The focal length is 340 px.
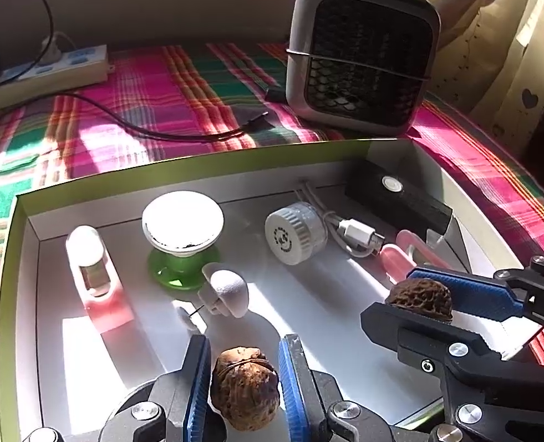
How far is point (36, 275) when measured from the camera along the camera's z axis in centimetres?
13.7

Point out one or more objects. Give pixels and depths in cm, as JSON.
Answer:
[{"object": "walnut", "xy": [245, 389], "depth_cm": 9.6}]

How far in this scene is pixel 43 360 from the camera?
11.2cm

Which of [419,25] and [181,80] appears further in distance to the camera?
[181,80]

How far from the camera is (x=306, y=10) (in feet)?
0.72

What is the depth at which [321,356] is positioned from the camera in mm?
138

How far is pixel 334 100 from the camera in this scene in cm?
26.0

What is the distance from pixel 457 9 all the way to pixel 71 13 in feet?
1.91

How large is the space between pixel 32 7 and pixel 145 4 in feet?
0.57

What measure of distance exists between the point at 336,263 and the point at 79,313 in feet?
0.42

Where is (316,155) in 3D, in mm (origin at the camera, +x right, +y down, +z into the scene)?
(27, -39, 198)

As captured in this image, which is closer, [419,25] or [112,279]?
[112,279]

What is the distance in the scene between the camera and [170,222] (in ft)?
0.45

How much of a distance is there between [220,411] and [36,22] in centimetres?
55.0

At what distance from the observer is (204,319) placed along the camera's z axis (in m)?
0.14

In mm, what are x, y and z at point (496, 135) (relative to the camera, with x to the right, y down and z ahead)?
(603, -245, 755)

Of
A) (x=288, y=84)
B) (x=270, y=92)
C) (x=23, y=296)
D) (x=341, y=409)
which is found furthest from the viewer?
(x=270, y=92)

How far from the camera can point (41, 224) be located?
0.490ft
